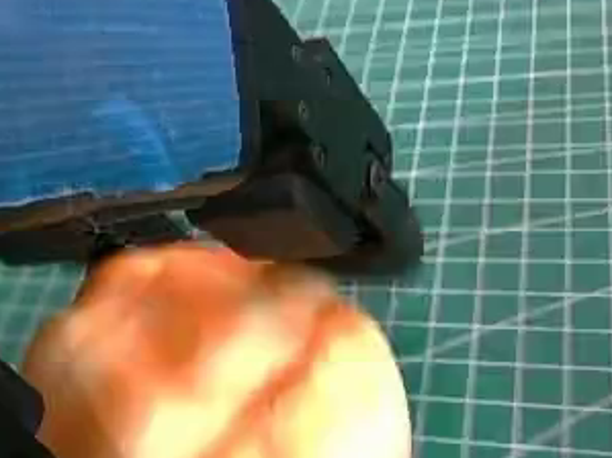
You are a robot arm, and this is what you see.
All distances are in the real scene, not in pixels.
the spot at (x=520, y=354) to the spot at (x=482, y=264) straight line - 2.7 centimetres
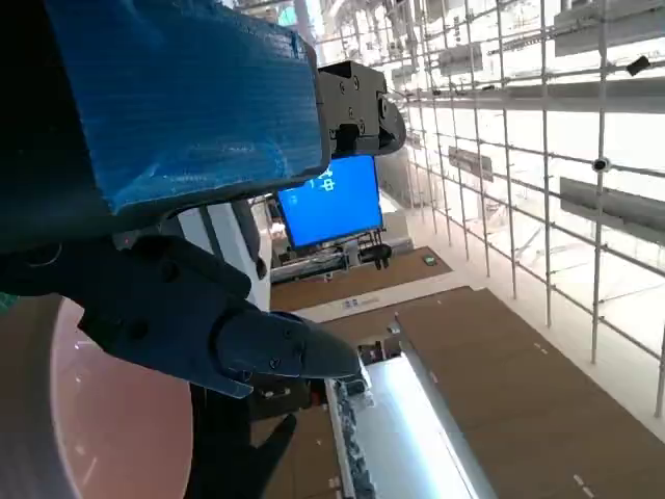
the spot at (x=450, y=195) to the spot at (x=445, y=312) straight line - 190.2 centimetres
